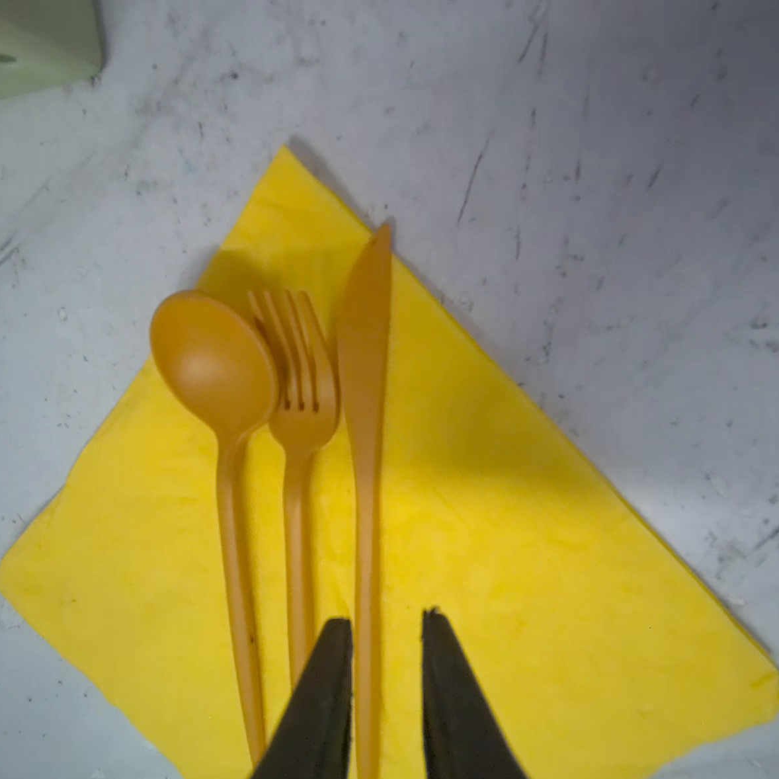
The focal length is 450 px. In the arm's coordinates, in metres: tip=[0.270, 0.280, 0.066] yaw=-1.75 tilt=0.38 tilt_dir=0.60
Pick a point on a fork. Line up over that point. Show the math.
Fork: at (307, 417)
Going straight down, the gripper lands at: (416, 528)
Gap right in the picture: about -0.033 m
Gap up in the picture: about 0.033 m
Picture right, in the arm's axes = (cos(yaw), sin(yaw)) = (cos(-1.75), sin(-1.75)) = (-0.178, -0.984)
Picture up, in the arm's axes = (-sin(yaw), cos(yaw)) = (0.984, -0.178)
Move = gap right * picture right + gap up * picture up = -0.033 * (-0.178, -0.984) + 0.033 * (0.984, -0.178) = (0.038, 0.027) m
Goal = tip + move = (0.270, 0.280) + (0.038, 0.027) = (0.308, 0.307) m
Length of the move = sqrt(0.038^2 + 0.027^2) = 0.047 m
Lined up before the move (within 0.02 m)? 0.047 >= 0.02, so no
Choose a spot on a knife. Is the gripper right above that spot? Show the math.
Knife: at (364, 304)
Going straight down, the gripper lands at: (416, 528)
Gap right in the picture: about -0.015 m
Gap up in the picture: about 0.064 m
Picture right, in the arm's axes = (cos(yaw), sin(yaw)) = (cos(-1.75), sin(-1.75)) = (-0.178, -0.984)
Picture up, in the arm's axes = (-sin(yaw), cos(yaw)) = (0.984, -0.178)
Move = gap right * picture right + gap up * picture up = -0.015 * (-0.178, -0.984) + 0.064 * (0.984, -0.178) = (0.066, 0.003) m
Goal = tip + move = (0.270, 0.280) + (0.066, 0.003) = (0.336, 0.283) m
Length of the move = sqrt(0.066^2 + 0.003^2) = 0.066 m
Lined up (within 0.02 m)? 0.066 >= 0.02, so no
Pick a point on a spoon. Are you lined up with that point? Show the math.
Spoon: at (210, 351)
Going straight down, the gripper lands at: (416, 528)
Gap right in the picture: about -0.056 m
Gap up in the picture: about 0.052 m
Picture right, in the arm's axes = (cos(yaw), sin(yaw)) = (cos(-1.75), sin(-1.75)) = (-0.178, -0.984)
Picture up, in the arm's axes = (-sin(yaw), cos(yaw)) = (0.984, -0.178)
Move = gap right * picture right + gap up * picture up = -0.056 * (-0.178, -0.984) + 0.052 * (0.984, -0.178) = (0.061, 0.046) m
Goal = tip + move = (0.270, 0.280) + (0.061, 0.046) = (0.331, 0.326) m
Length of the move = sqrt(0.061^2 + 0.046^2) = 0.076 m
Lined up (within 0.02 m)? 0.076 >= 0.02, so no
